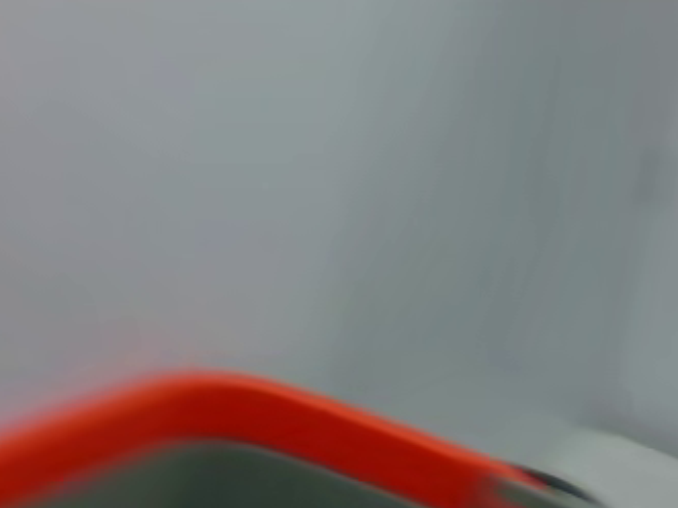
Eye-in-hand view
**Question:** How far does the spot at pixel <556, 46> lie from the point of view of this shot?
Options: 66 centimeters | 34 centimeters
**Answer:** 66 centimeters

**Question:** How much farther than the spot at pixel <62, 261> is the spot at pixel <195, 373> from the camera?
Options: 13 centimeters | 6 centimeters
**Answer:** 6 centimeters

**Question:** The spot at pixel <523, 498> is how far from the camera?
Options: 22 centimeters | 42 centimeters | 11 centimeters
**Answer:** 42 centimeters

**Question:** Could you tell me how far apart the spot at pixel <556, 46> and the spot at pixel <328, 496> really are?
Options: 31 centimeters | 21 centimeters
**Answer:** 31 centimeters

